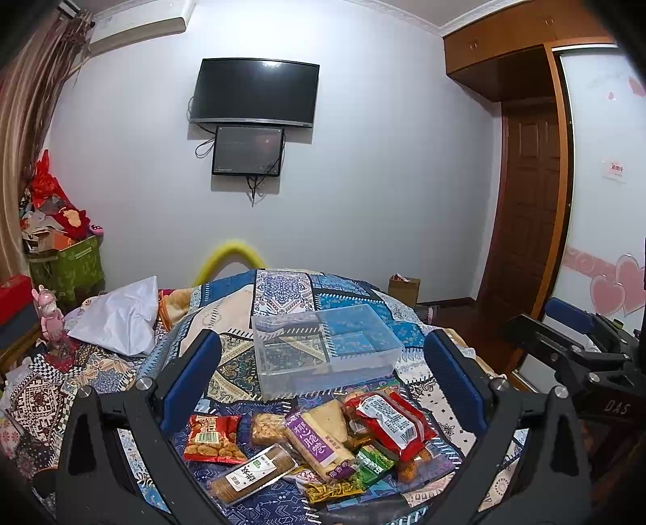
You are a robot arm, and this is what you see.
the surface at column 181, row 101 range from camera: 109.2 centimeters
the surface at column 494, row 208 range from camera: 184.3 centimeters
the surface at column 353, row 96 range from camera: 135.2 centimeters
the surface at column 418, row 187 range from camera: 166.1 centimeters
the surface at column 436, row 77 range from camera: 142.2 centimeters
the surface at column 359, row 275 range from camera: 174.4 centimeters
